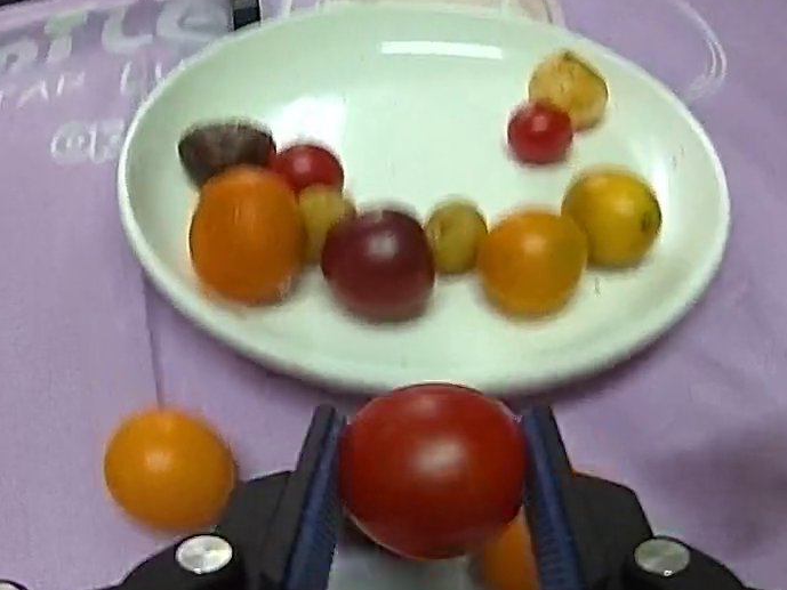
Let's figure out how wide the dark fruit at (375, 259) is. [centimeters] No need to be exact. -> about 4 cm
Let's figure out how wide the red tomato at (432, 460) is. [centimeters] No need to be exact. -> about 3 cm
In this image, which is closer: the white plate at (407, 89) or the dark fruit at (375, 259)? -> the dark fruit
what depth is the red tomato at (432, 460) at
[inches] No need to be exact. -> about 4 in
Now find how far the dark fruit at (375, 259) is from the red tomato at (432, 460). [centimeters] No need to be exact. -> about 13 cm
